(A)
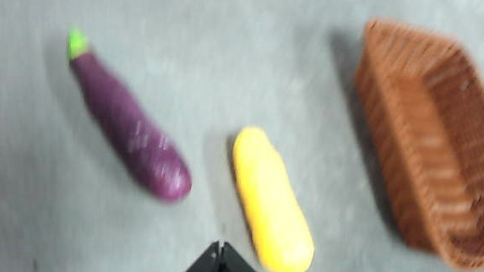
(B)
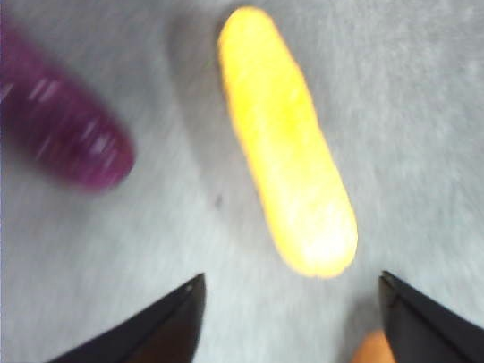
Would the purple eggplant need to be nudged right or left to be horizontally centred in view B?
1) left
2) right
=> 2)
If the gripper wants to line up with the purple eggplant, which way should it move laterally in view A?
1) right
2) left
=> 2)
